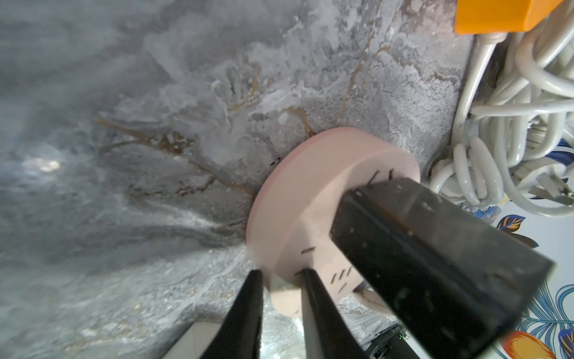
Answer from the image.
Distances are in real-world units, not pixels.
Going straight from pixel (x=194, y=66) to pixel (x=263, y=278) covers 8.5 centimeters.
In camera coordinates, pixel (x=315, y=166) has a depth of 8.4 centimeters.
Pixel (x=407, y=89) is at a depth of 11.6 centimeters.
The z-distance from the camera to pixel (x=204, y=234) is 9.0 centimeters.
The 3D distance between pixel (x=315, y=166) and pixel (x=341, y=74) comes to 4.1 centimeters.
Pixel (x=194, y=66) and pixel (x=341, y=74) differ in depth, and the closer of them is pixel (x=194, y=66).
From the viewpoint of this photo, pixel (x=344, y=78) is 9.1 centimeters away.
Measured in 3D, the distance from pixel (x=344, y=78) to pixel (x=407, y=89) is 5.1 centimeters.
